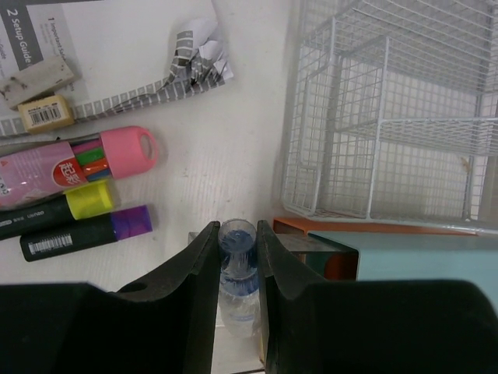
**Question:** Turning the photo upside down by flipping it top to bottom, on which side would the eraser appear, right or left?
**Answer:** left

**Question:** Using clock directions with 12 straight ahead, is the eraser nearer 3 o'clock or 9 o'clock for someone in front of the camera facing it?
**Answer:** 3 o'clock

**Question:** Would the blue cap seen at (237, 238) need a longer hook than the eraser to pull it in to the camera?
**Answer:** no

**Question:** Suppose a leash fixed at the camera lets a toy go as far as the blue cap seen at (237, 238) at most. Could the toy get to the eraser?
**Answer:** no

